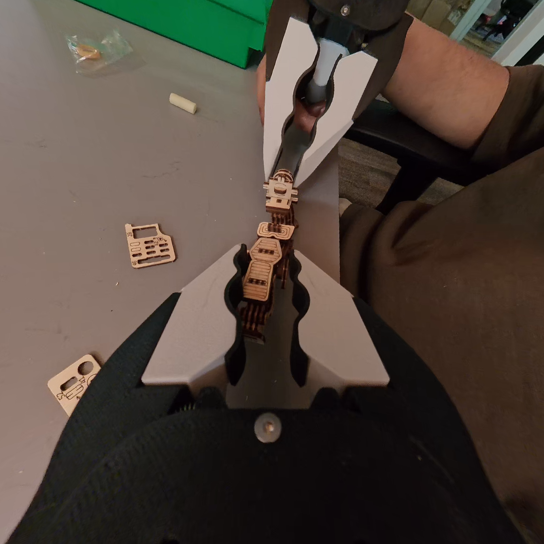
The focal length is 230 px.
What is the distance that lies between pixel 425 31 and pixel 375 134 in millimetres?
95

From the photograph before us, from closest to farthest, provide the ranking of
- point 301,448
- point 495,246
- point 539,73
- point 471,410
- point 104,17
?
point 301,448 → point 471,410 → point 495,246 → point 539,73 → point 104,17

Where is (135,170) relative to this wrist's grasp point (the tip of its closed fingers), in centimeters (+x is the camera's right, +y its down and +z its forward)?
(-11.6, -7.1, 4.0)

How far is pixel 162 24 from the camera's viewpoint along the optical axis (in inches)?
10.76

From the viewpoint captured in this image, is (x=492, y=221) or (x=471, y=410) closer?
(x=471, y=410)

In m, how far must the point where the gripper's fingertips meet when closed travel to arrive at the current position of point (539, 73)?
0.353

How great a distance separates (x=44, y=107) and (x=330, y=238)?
0.899 feet

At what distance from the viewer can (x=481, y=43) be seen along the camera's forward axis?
10.692ft

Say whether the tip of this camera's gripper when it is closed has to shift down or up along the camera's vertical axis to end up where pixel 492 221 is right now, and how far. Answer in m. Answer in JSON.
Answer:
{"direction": "up", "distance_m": 0.027}

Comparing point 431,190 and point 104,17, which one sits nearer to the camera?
point 104,17

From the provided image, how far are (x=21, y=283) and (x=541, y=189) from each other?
370 millimetres

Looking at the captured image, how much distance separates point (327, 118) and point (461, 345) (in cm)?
18.7

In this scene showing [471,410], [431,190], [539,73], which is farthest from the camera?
[431,190]

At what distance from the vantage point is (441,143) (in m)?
0.299

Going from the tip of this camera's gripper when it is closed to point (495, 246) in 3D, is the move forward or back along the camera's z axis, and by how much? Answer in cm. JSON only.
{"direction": "forward", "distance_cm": 2.4}

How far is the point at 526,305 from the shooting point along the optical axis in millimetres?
150

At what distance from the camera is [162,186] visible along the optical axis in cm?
19.3

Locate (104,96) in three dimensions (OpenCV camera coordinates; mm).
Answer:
(-160, -168, 218)

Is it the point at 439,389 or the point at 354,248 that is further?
the point at 354,248

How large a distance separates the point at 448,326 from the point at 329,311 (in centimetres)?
13.8

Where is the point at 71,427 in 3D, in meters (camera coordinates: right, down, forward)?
(-0.047, 0.036, 0.053)

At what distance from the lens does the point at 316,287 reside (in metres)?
0.099

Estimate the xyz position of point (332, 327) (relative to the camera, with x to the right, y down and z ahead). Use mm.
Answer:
(21, 19, 80)

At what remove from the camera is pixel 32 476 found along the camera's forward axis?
0.351 ft

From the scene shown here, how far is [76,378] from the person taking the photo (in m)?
0.126

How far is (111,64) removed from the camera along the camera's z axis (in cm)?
23.9

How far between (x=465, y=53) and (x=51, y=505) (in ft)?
1.383
